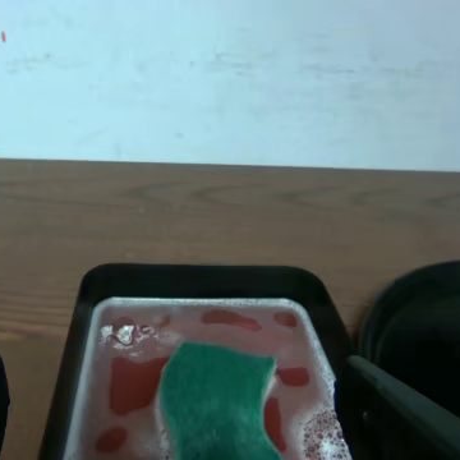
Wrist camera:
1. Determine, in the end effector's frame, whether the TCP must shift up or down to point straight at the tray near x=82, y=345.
down
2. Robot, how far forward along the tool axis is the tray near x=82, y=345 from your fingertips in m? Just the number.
0.156
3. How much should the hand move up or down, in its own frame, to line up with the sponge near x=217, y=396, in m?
down by 0.122
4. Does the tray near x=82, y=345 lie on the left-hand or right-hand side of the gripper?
left
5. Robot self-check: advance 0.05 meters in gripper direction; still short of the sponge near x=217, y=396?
Yes
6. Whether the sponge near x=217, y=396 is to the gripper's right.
Yes
